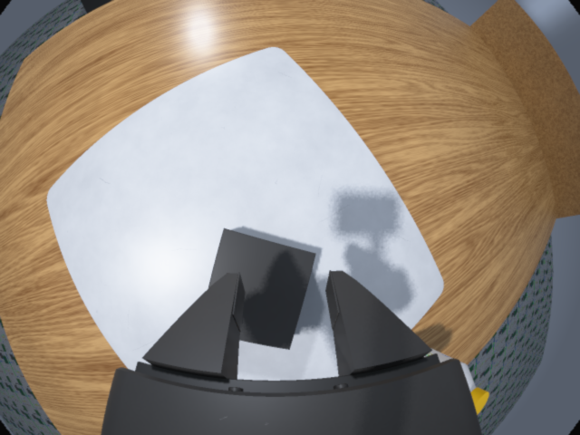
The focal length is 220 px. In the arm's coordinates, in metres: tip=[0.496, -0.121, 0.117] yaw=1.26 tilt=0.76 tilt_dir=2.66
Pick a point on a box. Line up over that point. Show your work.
Box: at (265, 285)
Where the gripper would land if lowered straight down: (270, 268)
Offset right in the image ≈ -0.005 m
Offset up in the image ≈ -0.014 m
Image right, in the arm's axes = (cos(yaw), sin(yaw)) = (cos(1.26), sin(1.26)) = (0.306, 0.952)
Image up, in the arm's axes = (-sin(yaw), cos(yaw)) = (-0.952, 0.306)
Move = offset right * image right + offset up * image up = -0.005 * (0.306, 0.952) + (-0.014) * (-0.952, 0.306) = (0.012, -0.009) m
Goal = tip + move = (0.496, -0.121) + (0.012, -0.009) = (0.508, -0.130) m
Distance to move = sqrt(0.012^2 + (-0.009)^2) = 0.015 m
Lined up to begin with (within 0.02 m)? 0.015 < 0.02, so yes
